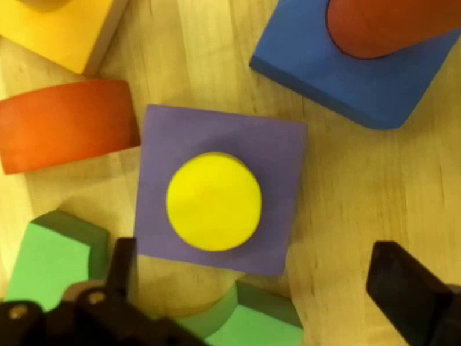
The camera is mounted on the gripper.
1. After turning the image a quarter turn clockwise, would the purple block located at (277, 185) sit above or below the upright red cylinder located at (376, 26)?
above
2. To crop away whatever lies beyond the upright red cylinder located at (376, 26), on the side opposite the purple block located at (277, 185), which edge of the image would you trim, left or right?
right
